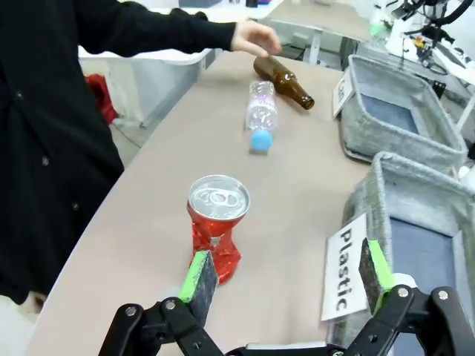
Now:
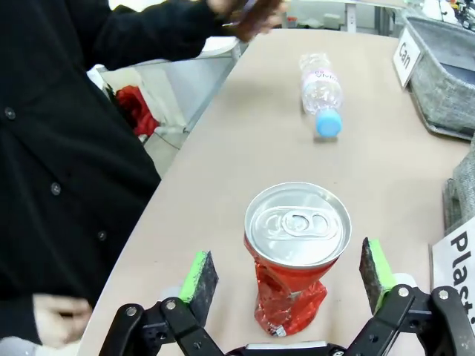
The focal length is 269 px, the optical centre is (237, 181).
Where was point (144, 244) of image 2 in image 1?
[110, 215]
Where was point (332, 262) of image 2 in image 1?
[235, 219]
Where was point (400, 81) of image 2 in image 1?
[333, 111]
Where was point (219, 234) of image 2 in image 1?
[168, 212]
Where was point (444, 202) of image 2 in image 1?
[345, 209]
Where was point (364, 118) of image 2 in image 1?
[293, 138]
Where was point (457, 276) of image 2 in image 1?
[342, 259]
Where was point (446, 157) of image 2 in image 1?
[356, 176]
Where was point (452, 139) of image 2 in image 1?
[363, 163]
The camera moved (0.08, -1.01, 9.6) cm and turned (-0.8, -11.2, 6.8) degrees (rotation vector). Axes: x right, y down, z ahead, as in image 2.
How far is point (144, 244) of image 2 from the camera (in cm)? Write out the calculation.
In image 1: (110, 215)
Lens distortion: too large to triangulate
Estimated depth ≈ 27.6 cm
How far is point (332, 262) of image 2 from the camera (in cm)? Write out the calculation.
In image 1: (235, 219)
Lens distortion: too large to triangulate
Estimated depth ≈ 11.3 cm
